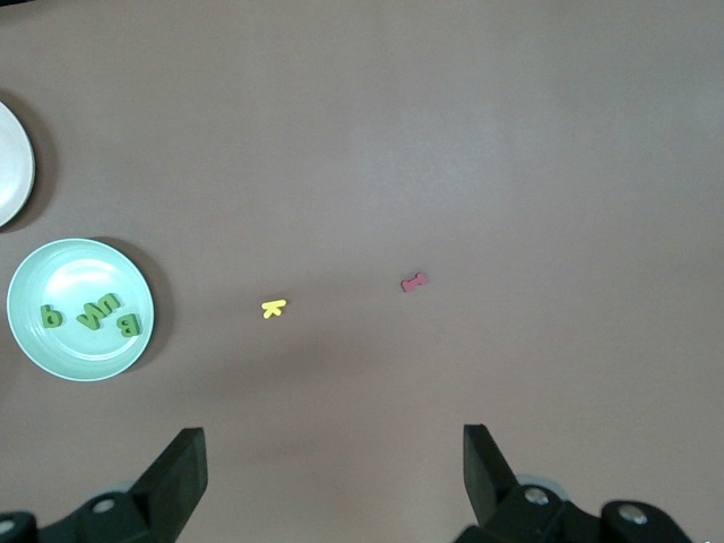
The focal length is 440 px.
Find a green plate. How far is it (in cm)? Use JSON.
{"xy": [69, 274], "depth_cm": 60.1}
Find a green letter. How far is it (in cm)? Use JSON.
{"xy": [129, 325], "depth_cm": 60.4}
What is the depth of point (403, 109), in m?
0.581
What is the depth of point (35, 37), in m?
0.568
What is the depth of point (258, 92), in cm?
57.8
